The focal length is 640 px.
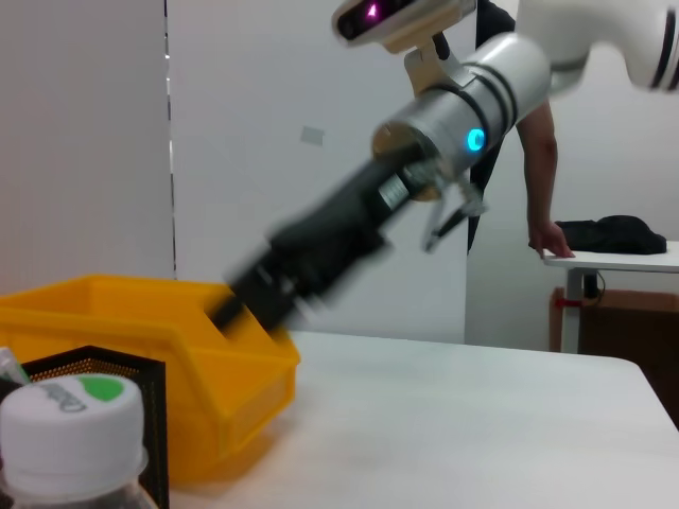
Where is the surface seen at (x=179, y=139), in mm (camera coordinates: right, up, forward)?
(-208, 161, 883)

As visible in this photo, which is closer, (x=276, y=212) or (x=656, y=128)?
(x=276, y=212)

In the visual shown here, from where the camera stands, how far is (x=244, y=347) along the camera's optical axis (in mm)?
566

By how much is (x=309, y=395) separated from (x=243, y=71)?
0.442 meters

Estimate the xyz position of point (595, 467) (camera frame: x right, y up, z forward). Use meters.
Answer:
(0.200, -0.160, 0.496)

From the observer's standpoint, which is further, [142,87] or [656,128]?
[656,128]

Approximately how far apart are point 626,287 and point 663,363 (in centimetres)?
40.3

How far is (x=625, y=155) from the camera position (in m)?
2.489

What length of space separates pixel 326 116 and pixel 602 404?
46.9cm

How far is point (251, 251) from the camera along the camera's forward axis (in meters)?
0.891

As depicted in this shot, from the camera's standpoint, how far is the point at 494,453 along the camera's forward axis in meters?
0.519

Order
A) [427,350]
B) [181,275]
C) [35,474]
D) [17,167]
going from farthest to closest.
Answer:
1. [181,275]
2. [427,350]
3. [17,167]
4. [35,474]

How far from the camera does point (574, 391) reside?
0.654 m

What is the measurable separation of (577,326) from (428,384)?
176.5 centimetres

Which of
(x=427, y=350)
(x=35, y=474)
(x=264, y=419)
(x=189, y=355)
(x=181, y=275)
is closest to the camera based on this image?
(x=35, y=474)

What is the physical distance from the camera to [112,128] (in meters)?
0.751

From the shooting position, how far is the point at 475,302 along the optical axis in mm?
2812

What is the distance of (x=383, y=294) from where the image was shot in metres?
0.858

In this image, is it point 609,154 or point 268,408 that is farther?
point 609,154

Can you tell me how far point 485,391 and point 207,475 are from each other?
30.2 centimetres

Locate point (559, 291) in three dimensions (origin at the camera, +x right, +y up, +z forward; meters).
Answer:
(0.919, -0.136, 2.629)

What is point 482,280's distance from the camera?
278.6cm
